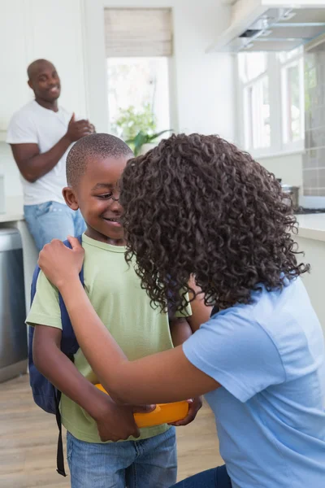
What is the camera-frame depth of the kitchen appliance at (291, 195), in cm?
264.3
